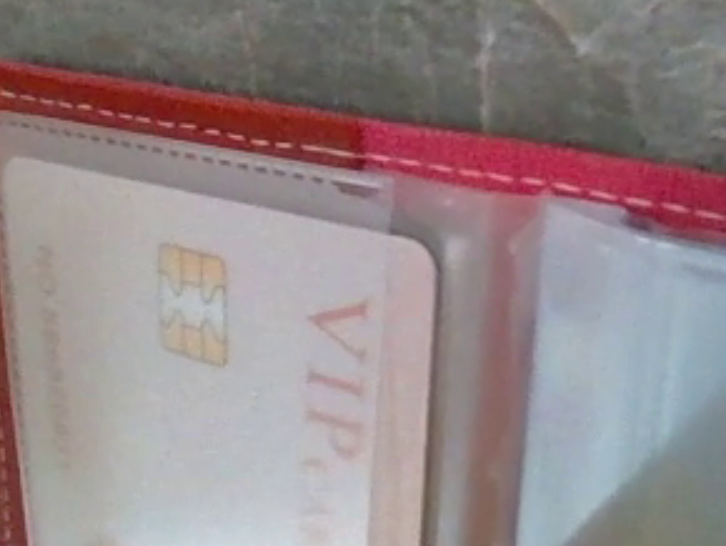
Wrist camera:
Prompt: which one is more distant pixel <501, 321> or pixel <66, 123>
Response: Pixel <66, 123>.

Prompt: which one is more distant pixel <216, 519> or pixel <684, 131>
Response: Pixel <216, 519>.

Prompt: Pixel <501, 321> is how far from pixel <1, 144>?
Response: 6.7 cm.

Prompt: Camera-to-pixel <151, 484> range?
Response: 12.0 cm.

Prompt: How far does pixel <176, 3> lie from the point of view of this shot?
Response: 10.1 cm.

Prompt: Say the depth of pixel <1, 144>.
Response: 12.0 cm.

